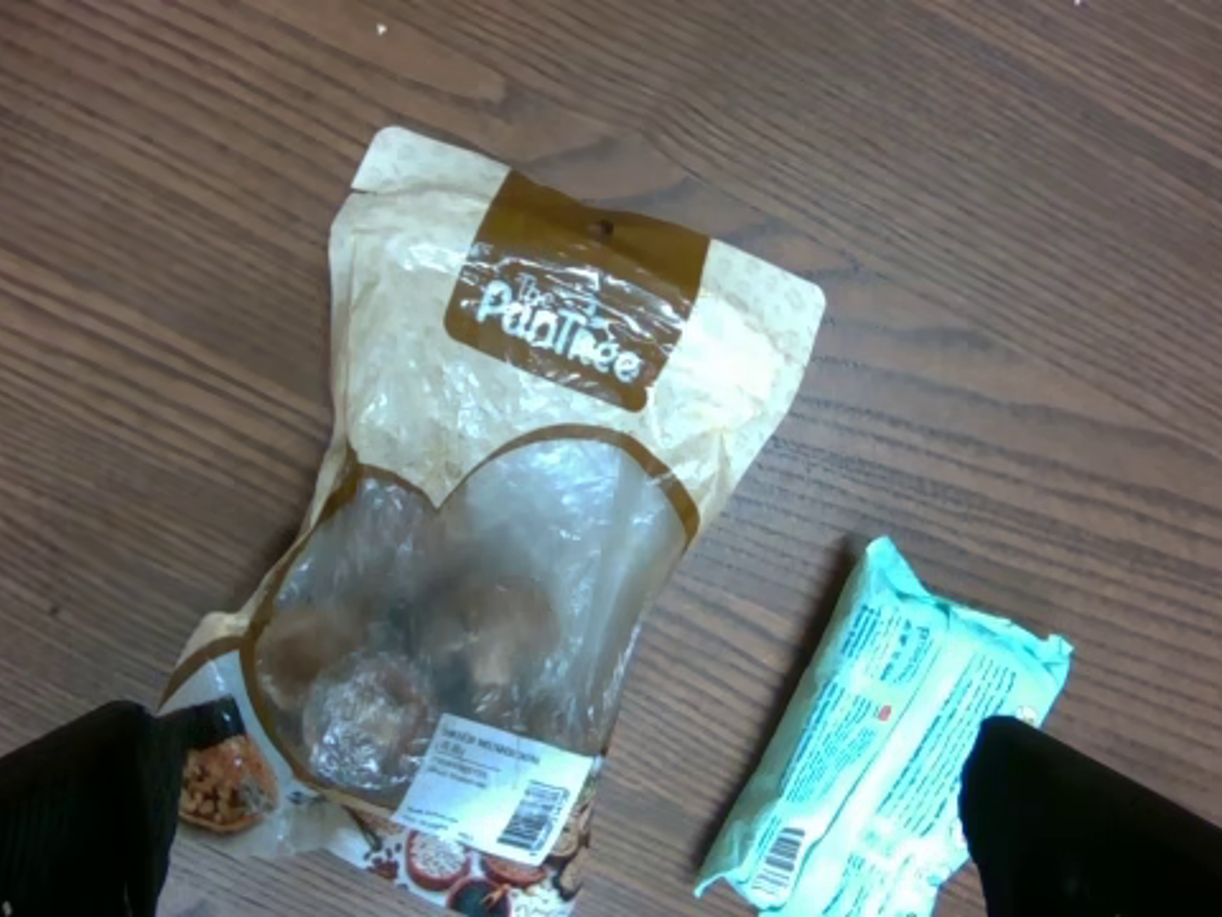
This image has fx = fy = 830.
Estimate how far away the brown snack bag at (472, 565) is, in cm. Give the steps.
Real span ≈ 20.9 cm
Edge pixels: (364, 867), (599, 212)
Span in the image = √((599 − 364)² + (867 − 212)²) = 696 px
Distance from the camera = focal length × real span ÷ span in the image = 830 × 20.9 ÷ 696 = 24.9 cm
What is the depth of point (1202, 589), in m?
0.292
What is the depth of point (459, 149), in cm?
26.8
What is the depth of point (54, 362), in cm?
26.0
